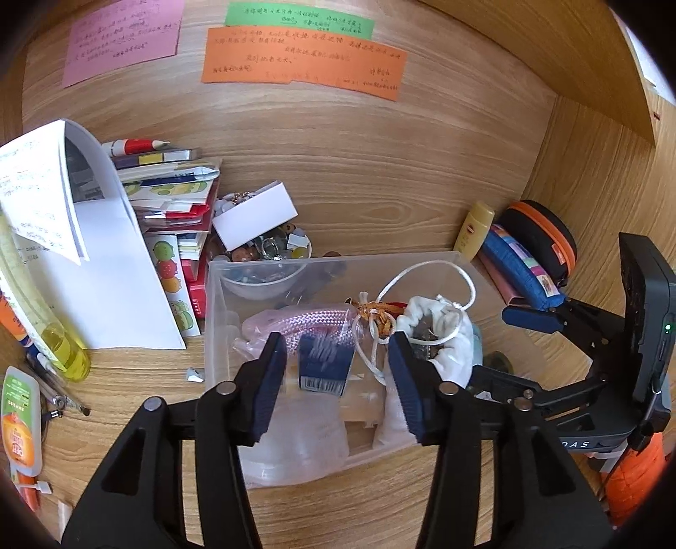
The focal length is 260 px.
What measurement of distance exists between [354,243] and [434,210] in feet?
0.441

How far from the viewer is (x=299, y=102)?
0.714ft

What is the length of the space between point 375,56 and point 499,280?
35.5 centimetres

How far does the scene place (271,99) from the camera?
207 mm

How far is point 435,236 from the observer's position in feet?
1.321

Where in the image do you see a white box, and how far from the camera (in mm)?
(253, 215), 211 mm

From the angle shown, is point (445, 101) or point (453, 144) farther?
point (453, 144)

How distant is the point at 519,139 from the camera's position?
12.27 inches

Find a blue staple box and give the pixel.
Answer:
(323, 367)

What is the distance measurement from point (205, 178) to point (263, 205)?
2.26 inches

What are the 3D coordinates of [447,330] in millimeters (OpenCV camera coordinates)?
(57, 28, 127)

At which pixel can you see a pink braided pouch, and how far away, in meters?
(304, 323), 0.143 meters

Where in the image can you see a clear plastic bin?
(213, 295)

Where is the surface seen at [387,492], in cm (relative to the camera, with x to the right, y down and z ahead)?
(3.7, 16.3, 14.5)

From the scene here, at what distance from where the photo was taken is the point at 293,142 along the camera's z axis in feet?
0.805

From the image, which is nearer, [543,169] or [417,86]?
[417,86]

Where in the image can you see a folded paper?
(105,274)

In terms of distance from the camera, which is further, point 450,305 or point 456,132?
point 456,132

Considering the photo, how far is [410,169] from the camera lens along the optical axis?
30.9 centimetres

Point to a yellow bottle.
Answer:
[50, 333]

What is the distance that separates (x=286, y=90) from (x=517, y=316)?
30.2cm

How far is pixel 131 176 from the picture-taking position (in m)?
0.141

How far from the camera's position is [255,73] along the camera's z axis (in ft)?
0.598
